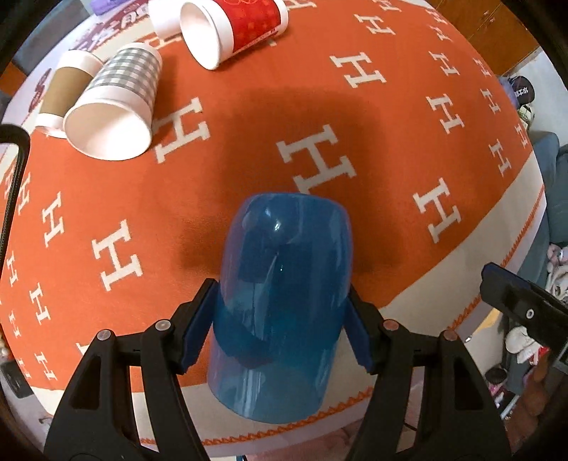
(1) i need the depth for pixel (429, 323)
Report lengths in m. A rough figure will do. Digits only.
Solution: 0.14
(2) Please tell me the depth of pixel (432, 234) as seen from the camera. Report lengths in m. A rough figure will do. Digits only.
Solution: 0.15
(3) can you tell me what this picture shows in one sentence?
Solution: a black gripper is around a translucent blue cup over an orange cloth with a white pattern, with a few paper cups lying near the top left.
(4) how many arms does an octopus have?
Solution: an octopus has eight arms.
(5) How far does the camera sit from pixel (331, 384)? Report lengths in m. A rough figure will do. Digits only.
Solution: 0.14
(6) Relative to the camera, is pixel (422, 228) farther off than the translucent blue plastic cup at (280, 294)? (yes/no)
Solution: yes
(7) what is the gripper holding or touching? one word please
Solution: cup
